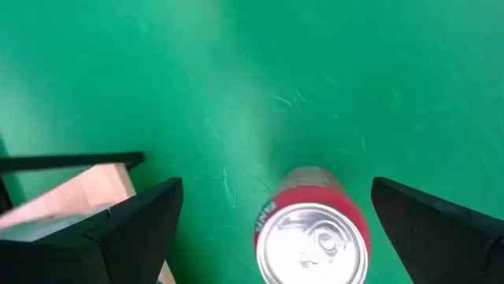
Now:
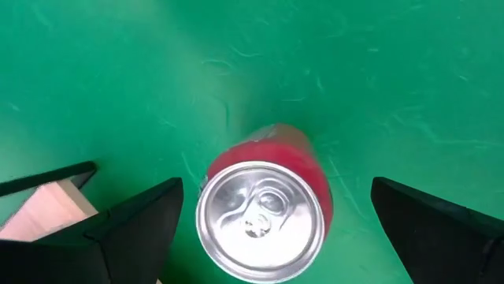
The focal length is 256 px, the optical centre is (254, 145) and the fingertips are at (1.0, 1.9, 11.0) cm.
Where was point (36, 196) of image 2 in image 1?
[91, 170]
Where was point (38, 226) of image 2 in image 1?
[85, 199]
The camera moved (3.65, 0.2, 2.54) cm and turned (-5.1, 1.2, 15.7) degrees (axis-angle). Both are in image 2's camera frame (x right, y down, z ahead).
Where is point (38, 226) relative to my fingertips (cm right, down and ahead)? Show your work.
Same point in image 1: (85, 199)
Lens distortion: small
Without the rotation = (85, 199) rotated by (5.1, -1.2, -15.7) degrees = (99, 220)
Parallax in x = 99 - 38 = 61 px
Pixels from centre = 99 - 254 = -155 px
Depth = (focal length * move right - pixels from centre * move ahead) / parallax = (256 * 3.65 - (-155) * 2.54) / 61 = (934.4 - (-393.7)) / 61 = 1328.1 / 61 = 21.8 cm
Right of the camera: about -18.6 cm
Down from the camera: about 7.0 cm
Offset = (right, down, depth) - fingertips = (-18.6, 7.0, 21.8) - (1.0, 1.9, 11.0) = (-19.6, 5.1, 10.8) cm
Between the fingers? no
